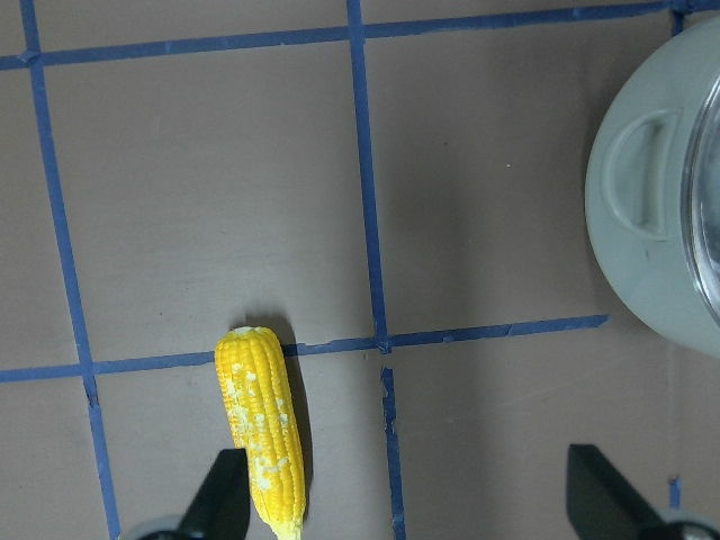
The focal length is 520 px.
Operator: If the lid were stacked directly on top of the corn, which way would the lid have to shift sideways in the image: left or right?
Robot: left
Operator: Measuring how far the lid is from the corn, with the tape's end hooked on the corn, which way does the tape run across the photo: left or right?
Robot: right
